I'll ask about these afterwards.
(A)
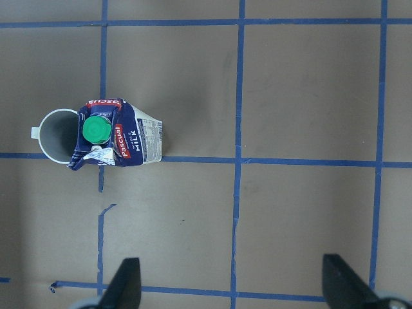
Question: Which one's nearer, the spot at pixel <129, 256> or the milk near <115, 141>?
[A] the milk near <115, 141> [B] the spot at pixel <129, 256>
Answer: A

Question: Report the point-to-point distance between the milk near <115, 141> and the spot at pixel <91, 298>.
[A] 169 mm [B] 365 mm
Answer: B

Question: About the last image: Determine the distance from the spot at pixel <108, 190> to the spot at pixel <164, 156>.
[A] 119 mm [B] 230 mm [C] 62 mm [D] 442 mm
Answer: A

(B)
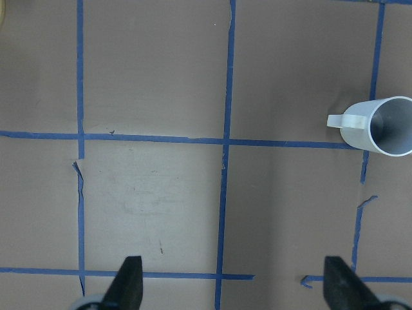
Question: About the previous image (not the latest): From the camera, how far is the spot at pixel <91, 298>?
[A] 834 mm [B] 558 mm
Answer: B

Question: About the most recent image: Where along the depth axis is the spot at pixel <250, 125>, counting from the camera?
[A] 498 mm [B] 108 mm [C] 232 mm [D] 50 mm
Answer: A

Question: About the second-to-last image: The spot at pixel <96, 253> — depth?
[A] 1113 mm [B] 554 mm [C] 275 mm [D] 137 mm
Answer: B

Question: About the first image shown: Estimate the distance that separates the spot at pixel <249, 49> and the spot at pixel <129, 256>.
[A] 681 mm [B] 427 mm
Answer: B

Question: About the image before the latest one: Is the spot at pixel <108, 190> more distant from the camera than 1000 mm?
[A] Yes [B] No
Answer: B

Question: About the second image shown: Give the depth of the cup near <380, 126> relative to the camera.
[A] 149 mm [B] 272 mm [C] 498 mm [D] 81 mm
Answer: C

